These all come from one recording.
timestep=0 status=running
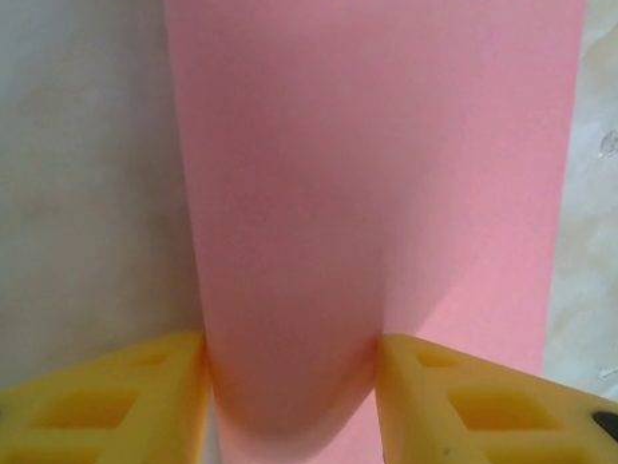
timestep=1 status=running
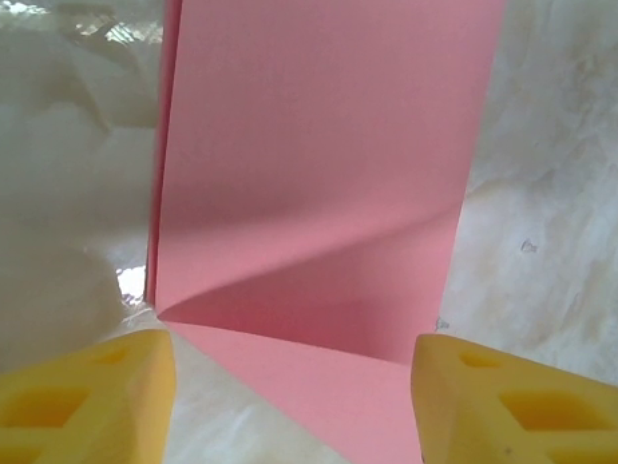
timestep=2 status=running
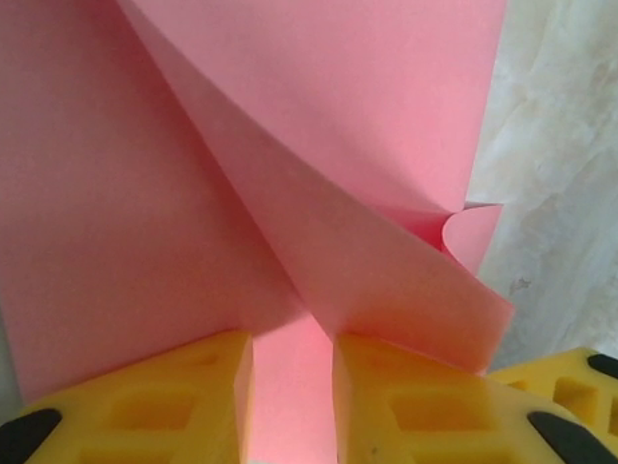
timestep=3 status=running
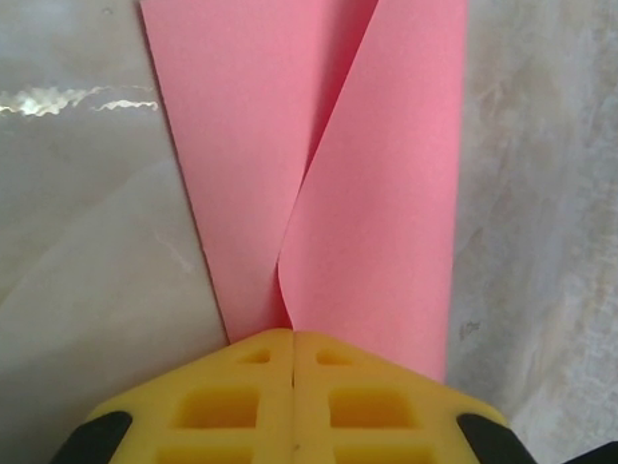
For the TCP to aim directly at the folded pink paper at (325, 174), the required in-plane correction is 6 mm to the right and 29 mm up.
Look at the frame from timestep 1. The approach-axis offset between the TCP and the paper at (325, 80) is 41 mm.
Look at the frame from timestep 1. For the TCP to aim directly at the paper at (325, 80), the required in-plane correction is 7 mm to the right and 38 mm up.
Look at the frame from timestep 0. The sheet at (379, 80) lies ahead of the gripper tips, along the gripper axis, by 19 mm.
